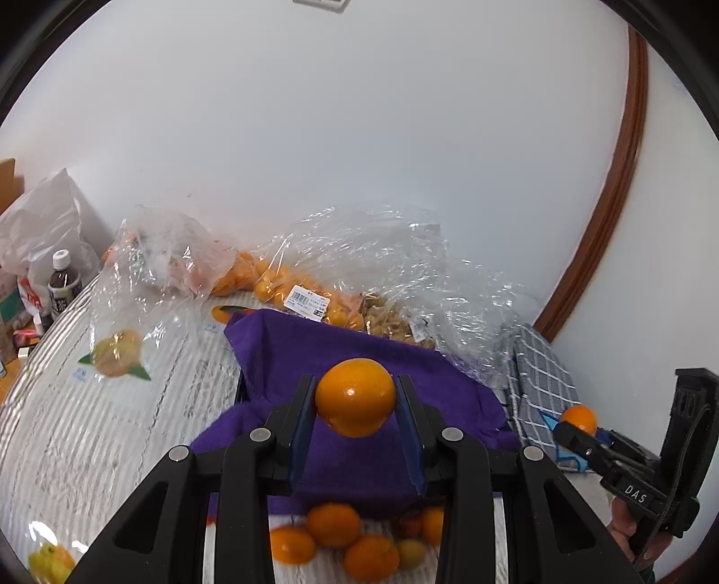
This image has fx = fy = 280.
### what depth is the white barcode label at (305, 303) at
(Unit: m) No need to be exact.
0.38 m from the camera.

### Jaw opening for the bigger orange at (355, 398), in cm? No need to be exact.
Best guess: 3 cm.

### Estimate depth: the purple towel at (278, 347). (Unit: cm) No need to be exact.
31 cm, roughly.

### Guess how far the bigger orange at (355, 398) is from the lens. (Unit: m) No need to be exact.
That's 0.10 m.

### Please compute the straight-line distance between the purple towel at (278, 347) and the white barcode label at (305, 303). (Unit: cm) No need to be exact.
Looks like 10 cm.

